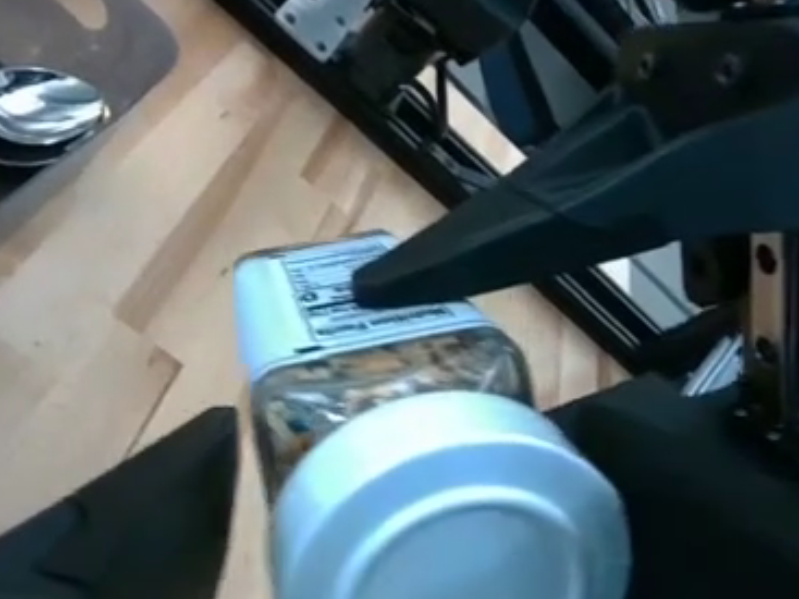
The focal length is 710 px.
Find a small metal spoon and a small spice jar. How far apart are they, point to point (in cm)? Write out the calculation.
Small metal spoon: at (29, 105), depth ≈ 33.0 cm
Small spice jar: at (451, 530), depth ≈ 8.1 cm
Difference across the image ≈ 20.1 cm
Depth difference = 33.0 - 8.1 = 24.9 cm
Straight-line distance = √(difference across the image² + depth difference²) = √(20.1² + 24.9²) = 32.0 cm
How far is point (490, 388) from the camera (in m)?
0.099
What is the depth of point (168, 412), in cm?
33.1
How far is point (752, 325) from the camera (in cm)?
14.5
